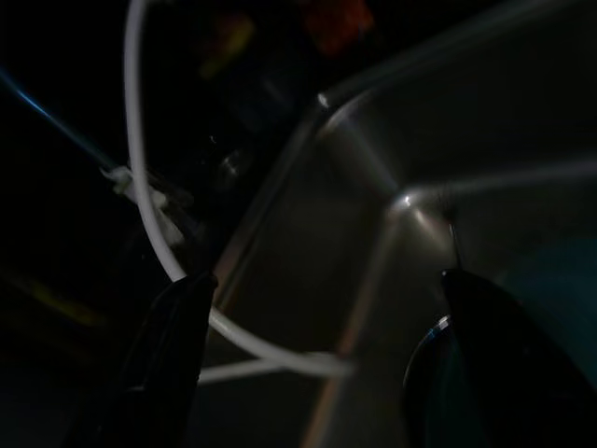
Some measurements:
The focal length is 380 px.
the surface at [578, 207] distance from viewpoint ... 37.4 cm.
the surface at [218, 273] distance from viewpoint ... 38.4 cm.
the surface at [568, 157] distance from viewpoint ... 39.3 cm.
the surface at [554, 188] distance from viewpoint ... 39.7 cm.
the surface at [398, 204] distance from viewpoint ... 51.6 cm.
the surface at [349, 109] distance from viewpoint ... 46.1 cm.
